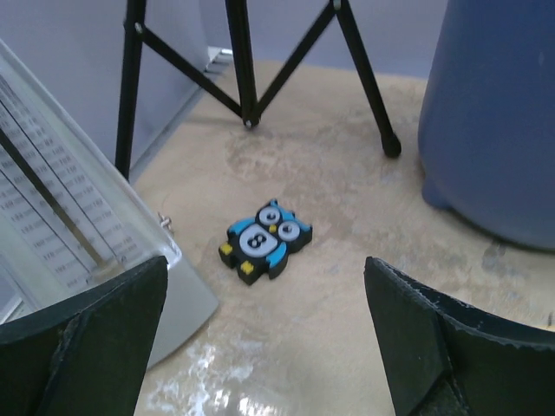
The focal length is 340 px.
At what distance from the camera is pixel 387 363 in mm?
122

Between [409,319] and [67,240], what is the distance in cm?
16.0

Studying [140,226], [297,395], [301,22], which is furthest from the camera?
[301,22]

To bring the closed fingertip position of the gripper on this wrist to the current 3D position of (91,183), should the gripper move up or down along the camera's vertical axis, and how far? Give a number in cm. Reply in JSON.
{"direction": "up", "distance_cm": 3.8}

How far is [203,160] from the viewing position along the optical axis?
362 mm

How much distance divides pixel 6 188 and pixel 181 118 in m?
0.291

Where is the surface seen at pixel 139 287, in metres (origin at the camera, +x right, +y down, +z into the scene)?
(-0.051, 0.027, 0.119)

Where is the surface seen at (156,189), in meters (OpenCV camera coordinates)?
(-0.127, -0.021, 0.337)

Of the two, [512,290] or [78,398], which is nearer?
[78,398]

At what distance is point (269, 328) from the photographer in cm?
24.3

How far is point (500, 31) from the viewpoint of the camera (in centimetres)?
18.5

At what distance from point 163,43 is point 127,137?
0.269 ft

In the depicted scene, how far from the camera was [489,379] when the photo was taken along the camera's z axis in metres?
0.061

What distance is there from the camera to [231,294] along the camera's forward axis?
0.261m

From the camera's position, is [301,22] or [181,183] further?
[301,22]

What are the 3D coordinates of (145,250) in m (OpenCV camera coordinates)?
(-0.081, 0.024, 0.199)

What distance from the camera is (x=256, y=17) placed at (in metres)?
0.484

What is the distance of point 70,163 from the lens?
6.04 inches

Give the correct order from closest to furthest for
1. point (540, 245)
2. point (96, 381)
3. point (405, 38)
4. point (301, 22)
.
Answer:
point (96, 381) < point (540, 245) < point (405, 38) < point (301, 22)

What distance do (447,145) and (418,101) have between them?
7.50 inches

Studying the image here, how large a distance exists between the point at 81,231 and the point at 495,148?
252 mm

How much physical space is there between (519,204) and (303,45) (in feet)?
0.686

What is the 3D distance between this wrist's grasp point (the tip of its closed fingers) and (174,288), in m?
0.086

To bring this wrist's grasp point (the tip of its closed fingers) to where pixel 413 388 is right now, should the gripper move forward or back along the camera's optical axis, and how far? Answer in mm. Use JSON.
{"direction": "back", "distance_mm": 52}

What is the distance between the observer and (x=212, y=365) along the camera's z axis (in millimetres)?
227

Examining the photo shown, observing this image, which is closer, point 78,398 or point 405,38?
point 78,398

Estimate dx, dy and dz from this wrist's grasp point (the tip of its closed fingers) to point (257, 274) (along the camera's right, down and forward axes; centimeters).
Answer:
(-1.2, 2.5, 11.4)
